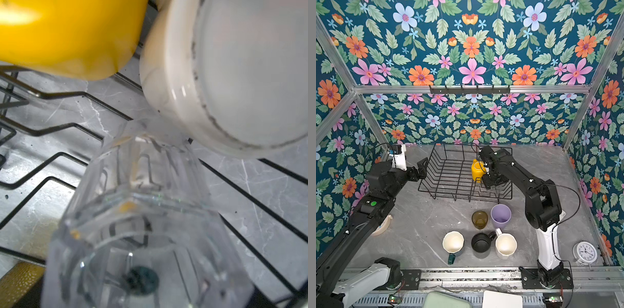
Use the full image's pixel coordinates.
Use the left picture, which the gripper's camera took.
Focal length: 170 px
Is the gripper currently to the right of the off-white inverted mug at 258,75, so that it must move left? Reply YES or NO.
NO
